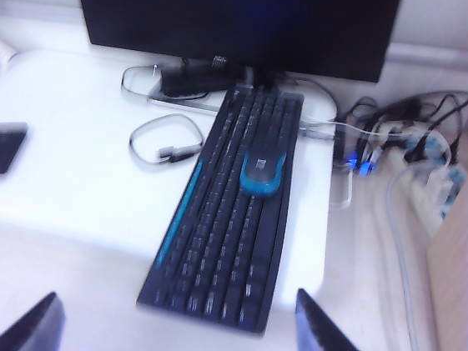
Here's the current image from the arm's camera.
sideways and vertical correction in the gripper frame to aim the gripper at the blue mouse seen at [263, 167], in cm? Go 6.3 cm right and 20.7 cm down.
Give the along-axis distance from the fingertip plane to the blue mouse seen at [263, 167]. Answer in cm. 36.2 cm in the pointing direction.
